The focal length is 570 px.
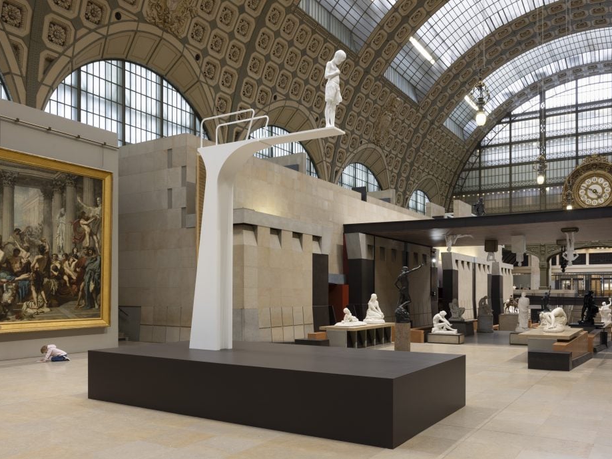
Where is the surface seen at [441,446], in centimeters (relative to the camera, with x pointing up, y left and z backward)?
(-271, -170, -718)

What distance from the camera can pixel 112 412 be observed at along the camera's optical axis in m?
8.92

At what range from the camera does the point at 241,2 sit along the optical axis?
2885cm

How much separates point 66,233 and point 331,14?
975 inches

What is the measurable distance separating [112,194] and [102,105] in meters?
8.10

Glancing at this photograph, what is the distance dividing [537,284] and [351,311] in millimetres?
42245

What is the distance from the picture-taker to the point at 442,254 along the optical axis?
36.0 metres

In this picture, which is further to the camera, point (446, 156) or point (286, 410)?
point (446, 156)

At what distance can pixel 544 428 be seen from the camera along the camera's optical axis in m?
8.26

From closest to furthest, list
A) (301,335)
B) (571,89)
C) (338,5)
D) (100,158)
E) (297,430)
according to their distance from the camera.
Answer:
(297,430) → (100,158) → (301,335) → (338,5) → (571,89)

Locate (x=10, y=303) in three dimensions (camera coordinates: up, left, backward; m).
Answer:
(-1.94, 7.78, -15.10)

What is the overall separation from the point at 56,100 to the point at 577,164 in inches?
2102

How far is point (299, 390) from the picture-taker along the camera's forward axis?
7.71 metres

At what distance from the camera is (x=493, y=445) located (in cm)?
725

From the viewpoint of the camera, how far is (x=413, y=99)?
4937cm

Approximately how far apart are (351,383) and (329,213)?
798 inches

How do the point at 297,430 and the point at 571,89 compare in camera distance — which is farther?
the point at 571,89

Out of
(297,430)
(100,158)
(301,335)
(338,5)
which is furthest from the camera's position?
(338,5)

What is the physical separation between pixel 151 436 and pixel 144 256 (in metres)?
14.5

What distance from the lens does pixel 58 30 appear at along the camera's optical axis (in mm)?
22287

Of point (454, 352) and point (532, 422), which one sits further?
point (454, 352)

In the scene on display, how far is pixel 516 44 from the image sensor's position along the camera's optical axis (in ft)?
170

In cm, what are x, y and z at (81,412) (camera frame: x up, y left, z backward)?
(-284, 348, -891)
